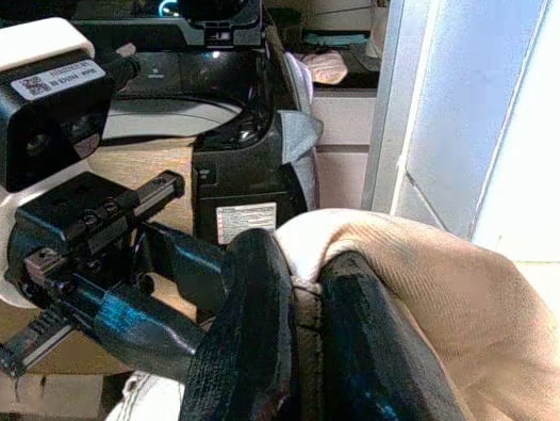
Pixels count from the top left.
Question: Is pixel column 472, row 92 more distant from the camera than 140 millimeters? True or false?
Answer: true

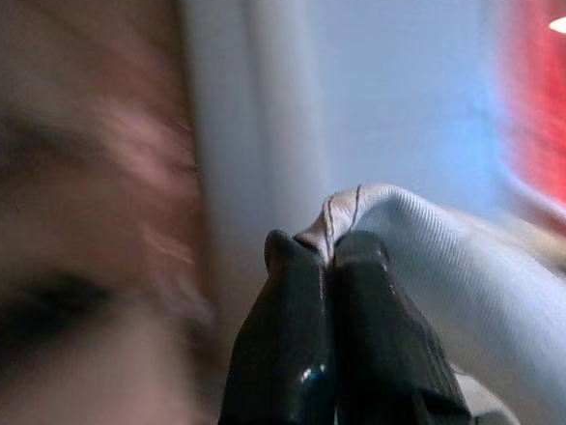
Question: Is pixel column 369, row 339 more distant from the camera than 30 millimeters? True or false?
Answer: true

